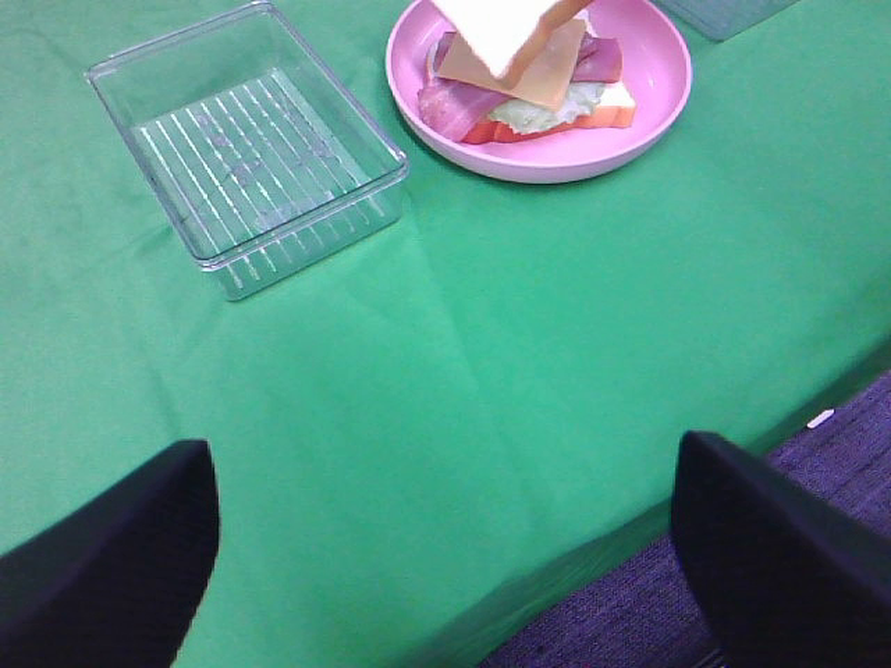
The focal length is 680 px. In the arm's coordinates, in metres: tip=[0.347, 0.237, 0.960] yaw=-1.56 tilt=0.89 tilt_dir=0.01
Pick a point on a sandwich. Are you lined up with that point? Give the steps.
Sandwich: pixel (475, 100)
Spot straight below the gripper: (431, 622)
Gap right in the picture: about 0.025 m
Gap up in the picture: about 0.312 m
Picture right, in the arm's axes = (cos(yaw), sin(yaw)) = (cos(-1.56), sin(-1.56)) = (0.011, -1.000)
Picture up, in the arm's axes = (-sin(yaw), cos(yaw)) = (1.000, 0.011)
Move = gap right * picture right + gap up * picture up = 0.025 * (0.011, -1.000) + 0.312 * (1.000, 0.011) = (0.312, -0.022) m
Target = tip + move = (0.347, 0.237) + (0.312, -0.022) = (0.659, 0.215) m
Distance to move = sqrt(0.312^2 + (-0.022)^2) = 0.313 m
Lined up (within 0.02 m)? 0.313 >= 0.02, so no
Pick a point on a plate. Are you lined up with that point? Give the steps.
Plate: pixel (657, 75)
Spot straight below the gripper: (431, 622)
Gap right in the picture: about 0.157 m
Gap up in the picture: about 0.355 m
Picture right, in the arm's axes = (cos(yaw), sin(yaw)) = (cos(-1.56), sin(-1.56)) = (0.011, -1.000)
Picture up, in the arm's axes = (-sin(yaw), cos(yaw)) = (1.000, 0.011)
Move = gap right * picture right + gap up * picture up = 0.157 * (0.011, -1.000) + 0.355 * (1.000, 0.011) = (0.357, -0.153) m
Target = tip + move = (0.347, 0.237) + (0.357, -0.153) = (0.704, 0.084) m
Distance to move = sqrt(0.357^2 + (-0.153)^2) = 0.388 m
Lined up (within 0.02 m)? 0.388 >= 0.02, so no
